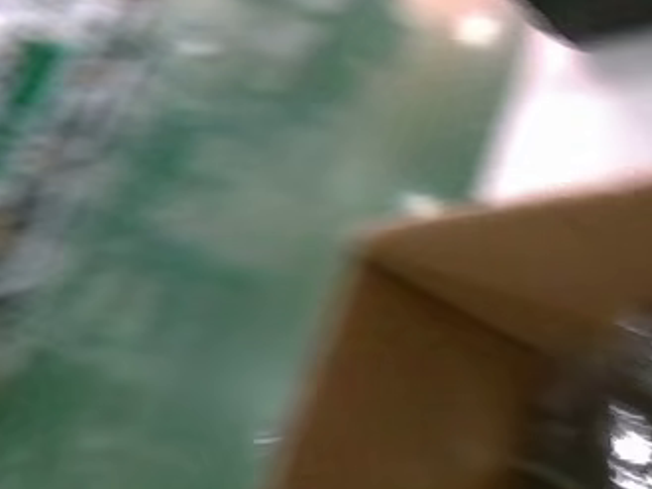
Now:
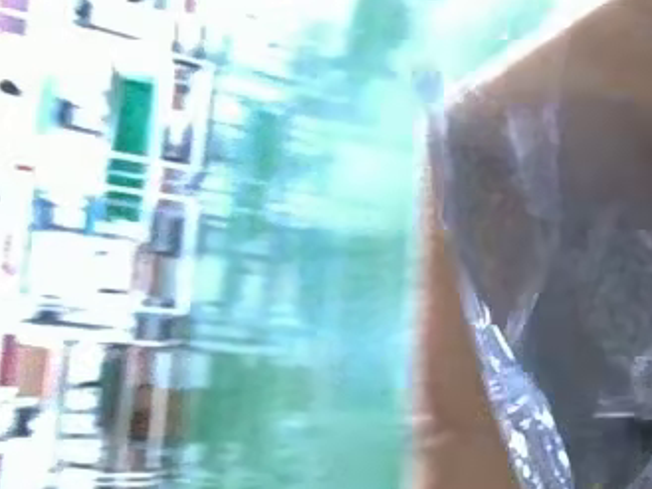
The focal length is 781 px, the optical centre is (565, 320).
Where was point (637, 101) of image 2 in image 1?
[545, 273]
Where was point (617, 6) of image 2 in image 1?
[549, 206]
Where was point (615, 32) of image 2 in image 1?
[542, 222]
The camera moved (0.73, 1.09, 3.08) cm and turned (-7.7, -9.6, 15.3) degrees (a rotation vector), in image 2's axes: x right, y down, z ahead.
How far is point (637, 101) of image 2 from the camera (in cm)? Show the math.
Match in image 1: (545, 273)
Lens distortion: small
With the camera's turn undone = (545, 273) rotated by (7.7, 9.6, -15.3) degrees = (650, 156)
Disparity in y = 156 - 101 = 55 px
Pixels from centre = 156 - 320 = -164 px
Depth = (focal length * move down - pixels from centre * move ahead) / disparity = (781 * 1.09 - (-164) * 3.08) / 55 = (851.29 - (-505.12)) / 55 = 1356.41 / 55 = 24.7 cm
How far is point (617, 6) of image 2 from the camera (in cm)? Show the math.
Match in image 1: (549, 206)
Lens distortion: small
With the camera's turn undone = (549, 206) rotated by (7.7, 9.6, -15.3) degrees = (636, 87)
Disparity in y = 87 - 6 = 81 px
Pixels from centre = 87 - 320 = -233 px
Depth = (focal length * move down - pixels from centre * move ahead) / disparity = (781 * 1.09 - (-233) * 3.08) / 81 = (851.29 - (-717.64)) / 81 = 1568.93 / 81 = 19.4 cm
